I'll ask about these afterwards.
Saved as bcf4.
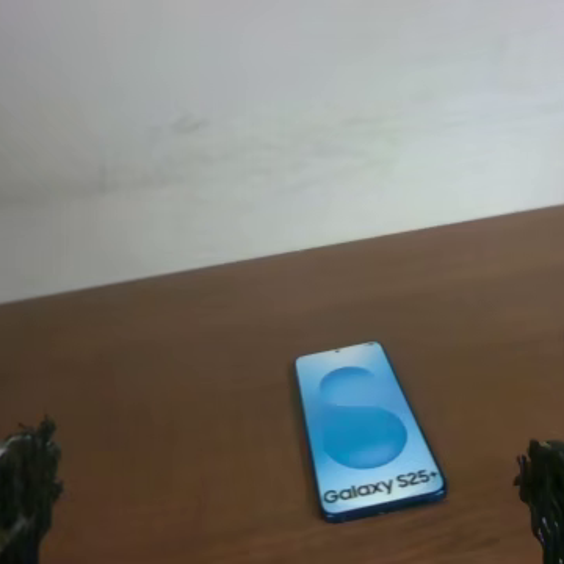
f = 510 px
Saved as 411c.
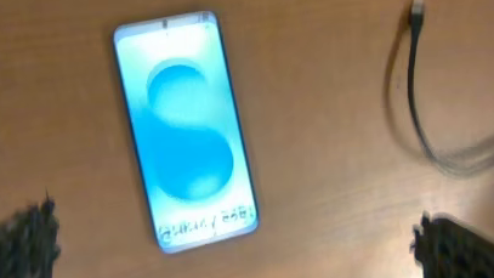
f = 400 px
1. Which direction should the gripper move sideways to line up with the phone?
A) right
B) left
B
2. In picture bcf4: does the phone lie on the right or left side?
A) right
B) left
A
